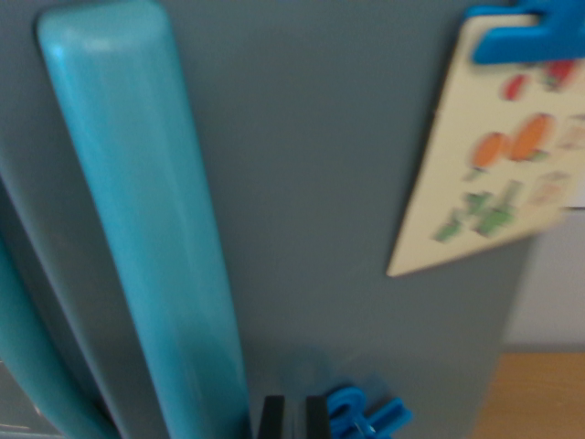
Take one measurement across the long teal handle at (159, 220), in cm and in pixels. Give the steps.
True size ≈ 1.9 cm
Edge pixels: (106, 237), (211, 205)
Apparent size = sqrt((211 - 106)^2 + (237 - 205)^2) = 110 px
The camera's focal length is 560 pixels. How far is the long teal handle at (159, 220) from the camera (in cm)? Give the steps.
Depth = focal length * true size / apparent size = 560 * 1.9 / 110 = 9.7 cm
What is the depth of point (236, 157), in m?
0.11
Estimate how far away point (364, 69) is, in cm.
11.7
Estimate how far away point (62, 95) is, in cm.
8.3
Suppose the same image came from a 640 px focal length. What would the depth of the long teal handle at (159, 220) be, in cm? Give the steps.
Depth = focal length * true size / apparent size = 640 * 1.9 / 110 = 11.1 cm
